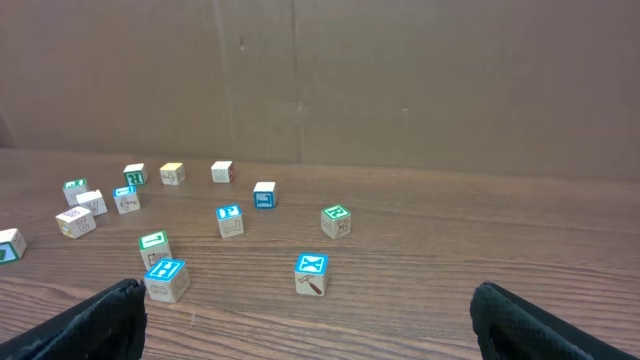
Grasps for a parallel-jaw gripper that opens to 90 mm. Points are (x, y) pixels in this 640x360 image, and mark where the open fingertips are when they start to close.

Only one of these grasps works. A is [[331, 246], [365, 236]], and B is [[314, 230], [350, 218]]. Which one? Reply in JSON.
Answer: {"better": "B", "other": "misses"}

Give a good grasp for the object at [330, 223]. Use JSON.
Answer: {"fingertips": [[314, 227], [357, 227]]}

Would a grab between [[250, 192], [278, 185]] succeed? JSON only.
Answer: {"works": false, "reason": "misses"}

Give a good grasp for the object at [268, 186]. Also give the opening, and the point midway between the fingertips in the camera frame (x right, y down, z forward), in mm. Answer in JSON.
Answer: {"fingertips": [[250, 200], [283, 200]], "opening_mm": 53, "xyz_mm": [-78, 34, 502]}

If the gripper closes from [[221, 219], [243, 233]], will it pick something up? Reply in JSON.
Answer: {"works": true}

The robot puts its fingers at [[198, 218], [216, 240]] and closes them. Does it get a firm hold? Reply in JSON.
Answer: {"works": false, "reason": "slips"}

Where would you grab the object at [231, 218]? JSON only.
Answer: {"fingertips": [[211, 231], [250, 222]]}

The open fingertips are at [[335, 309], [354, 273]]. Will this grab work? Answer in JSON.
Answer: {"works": false, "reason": "misses"}

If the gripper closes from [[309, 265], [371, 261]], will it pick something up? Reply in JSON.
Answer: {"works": false, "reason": "slips"}

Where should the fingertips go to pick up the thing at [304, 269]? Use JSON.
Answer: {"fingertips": [[288, 277], [338, 285]]}

